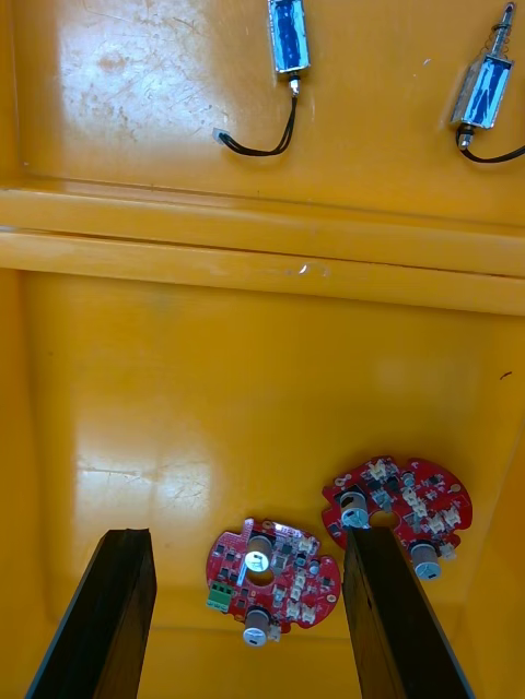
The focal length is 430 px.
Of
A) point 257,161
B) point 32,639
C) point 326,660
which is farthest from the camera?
point 326,660

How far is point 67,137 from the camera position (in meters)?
0.215

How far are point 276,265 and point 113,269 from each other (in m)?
0.065

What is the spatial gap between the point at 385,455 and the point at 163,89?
0.774 ft

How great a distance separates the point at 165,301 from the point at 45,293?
68mm

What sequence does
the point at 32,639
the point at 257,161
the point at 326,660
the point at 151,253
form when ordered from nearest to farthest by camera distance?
the point at 151,253, the point at 257,161, the point at 32,639, the point at 326,660

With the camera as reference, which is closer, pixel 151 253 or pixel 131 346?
pixel 151 253

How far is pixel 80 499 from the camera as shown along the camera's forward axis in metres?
0.283

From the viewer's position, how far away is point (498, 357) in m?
0.250

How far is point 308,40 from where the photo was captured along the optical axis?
20.2 centimetres

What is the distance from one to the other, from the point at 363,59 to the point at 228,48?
0.065 metres

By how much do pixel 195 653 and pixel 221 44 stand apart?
39.0cm

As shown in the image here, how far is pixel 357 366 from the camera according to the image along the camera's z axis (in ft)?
0.825

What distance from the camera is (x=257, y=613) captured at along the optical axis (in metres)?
0.294

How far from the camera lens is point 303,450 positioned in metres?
0.268

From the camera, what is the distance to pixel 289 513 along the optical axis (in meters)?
0.283

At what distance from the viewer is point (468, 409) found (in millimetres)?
260

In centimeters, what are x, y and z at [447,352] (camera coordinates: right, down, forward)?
(11.4, 0.8, 24.9)

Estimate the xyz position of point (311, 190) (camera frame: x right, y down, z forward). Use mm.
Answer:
(31, -77, 222)

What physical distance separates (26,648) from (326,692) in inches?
8.45

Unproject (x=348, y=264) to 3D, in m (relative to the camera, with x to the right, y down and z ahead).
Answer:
(0.038, -0.029, 0.169)

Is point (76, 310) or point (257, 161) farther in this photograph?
point (76, 310)

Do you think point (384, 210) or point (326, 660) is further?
point (326, 660)
